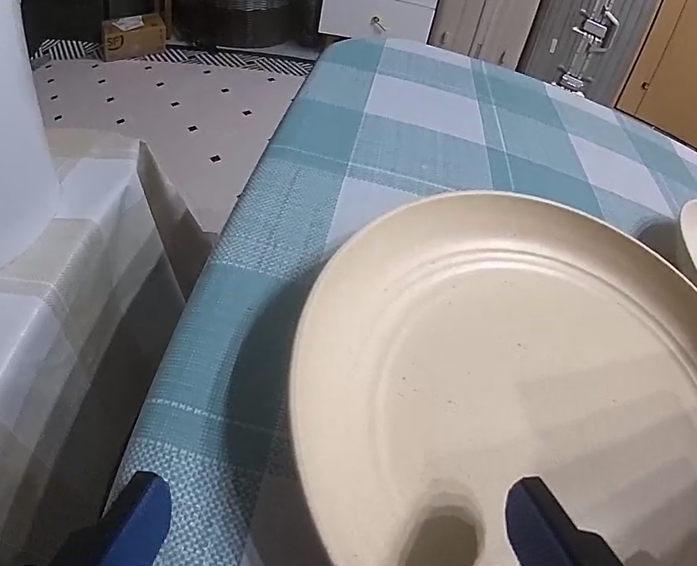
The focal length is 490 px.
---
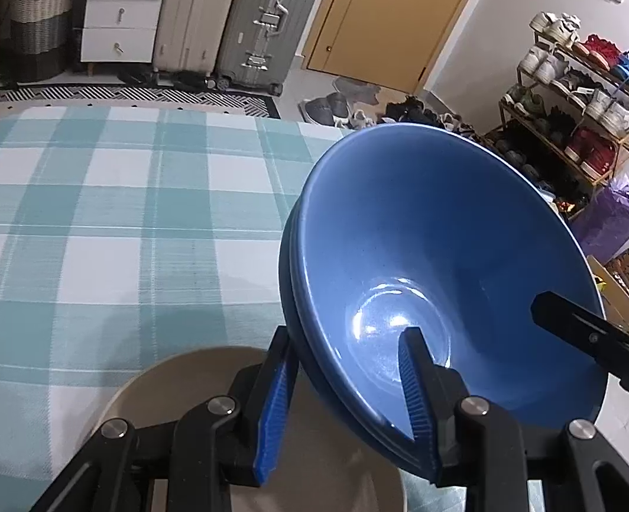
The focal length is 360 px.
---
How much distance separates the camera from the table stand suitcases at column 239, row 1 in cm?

119.5 centimetres

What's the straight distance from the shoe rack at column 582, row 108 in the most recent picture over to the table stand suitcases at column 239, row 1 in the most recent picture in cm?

146.3 centimetres

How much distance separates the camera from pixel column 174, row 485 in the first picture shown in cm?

11.5 centimetres

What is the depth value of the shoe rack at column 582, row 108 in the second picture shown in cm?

106.9 centimetres

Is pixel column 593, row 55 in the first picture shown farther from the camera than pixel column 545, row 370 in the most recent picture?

Yes

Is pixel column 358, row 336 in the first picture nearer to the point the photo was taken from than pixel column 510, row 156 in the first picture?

Yes

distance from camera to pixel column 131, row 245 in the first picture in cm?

34.9 centimetres

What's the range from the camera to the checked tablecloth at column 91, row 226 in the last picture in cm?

30.7 centimetres

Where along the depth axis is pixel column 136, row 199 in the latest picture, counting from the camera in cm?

34.9 centimetres

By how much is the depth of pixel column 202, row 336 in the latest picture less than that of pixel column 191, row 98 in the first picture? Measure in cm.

87.6 centimetres

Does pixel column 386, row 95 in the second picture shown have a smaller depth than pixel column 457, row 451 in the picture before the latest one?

No

